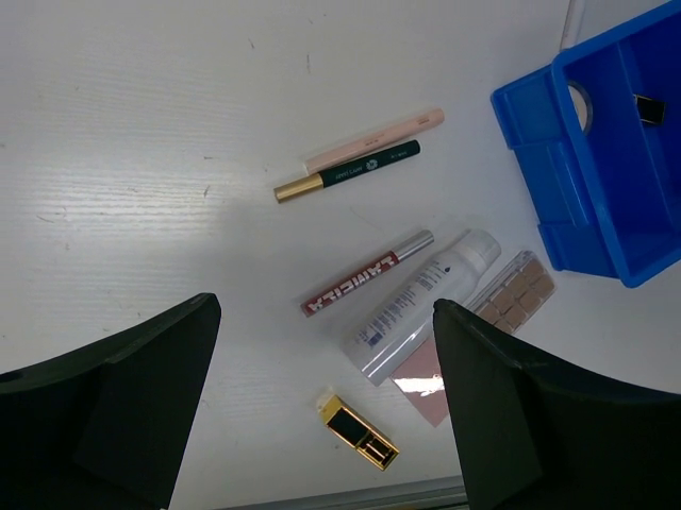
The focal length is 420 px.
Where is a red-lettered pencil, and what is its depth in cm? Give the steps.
Position in the image: (366, 274)
Opposite edges: (303, 312), (432, 233)
Size in pixels = sqrt((432 - 303)^2 + (312 - 233)^2) = 151 px
Real size ≈ 13.3 cm
Depth = focal length * real size / size in pixels = 420 * 13.3 / 151 = 37.0 cm
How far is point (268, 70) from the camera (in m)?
0.33
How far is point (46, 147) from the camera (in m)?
0.30
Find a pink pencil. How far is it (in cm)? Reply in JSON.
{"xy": [375, 139], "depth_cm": 34.9}
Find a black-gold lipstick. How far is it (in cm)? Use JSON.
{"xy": [361, 430], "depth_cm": 35.9}
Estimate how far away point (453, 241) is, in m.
0.39
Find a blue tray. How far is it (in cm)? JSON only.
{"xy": [531, 138], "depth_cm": 36.4}
